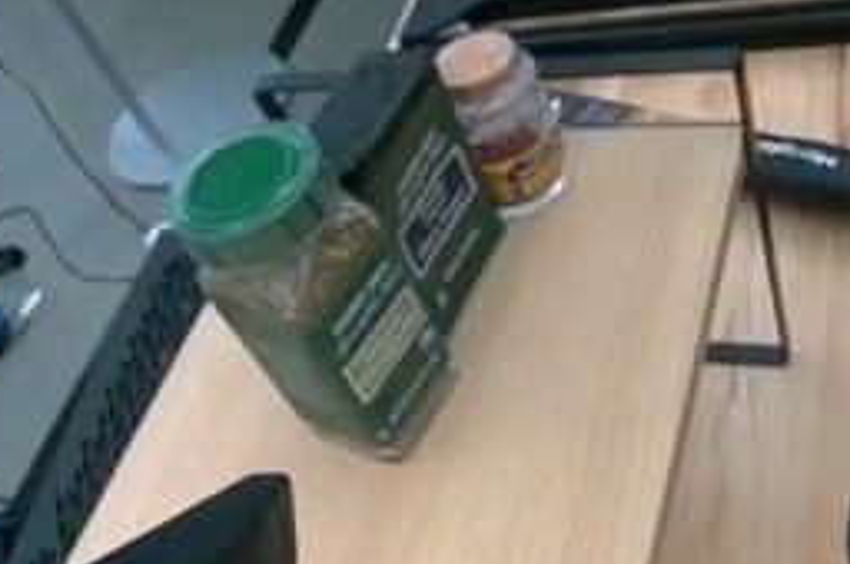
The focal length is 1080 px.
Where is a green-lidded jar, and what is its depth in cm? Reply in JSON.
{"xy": [307, 283], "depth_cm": 29.3}
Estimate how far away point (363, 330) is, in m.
0.315
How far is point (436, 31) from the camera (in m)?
0.726
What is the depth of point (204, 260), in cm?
29.2
